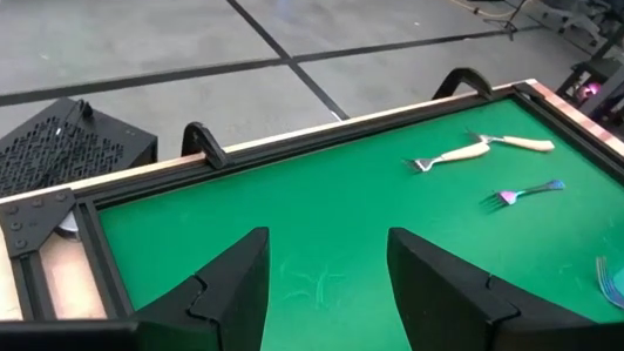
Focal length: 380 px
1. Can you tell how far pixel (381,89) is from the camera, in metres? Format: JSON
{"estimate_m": 2.427}
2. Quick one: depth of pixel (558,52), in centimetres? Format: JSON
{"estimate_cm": 391.5}
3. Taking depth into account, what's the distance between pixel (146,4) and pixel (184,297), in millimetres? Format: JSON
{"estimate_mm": 2713}
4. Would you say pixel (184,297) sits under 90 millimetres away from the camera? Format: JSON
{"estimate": true}
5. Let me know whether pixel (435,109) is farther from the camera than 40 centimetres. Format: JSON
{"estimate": true}
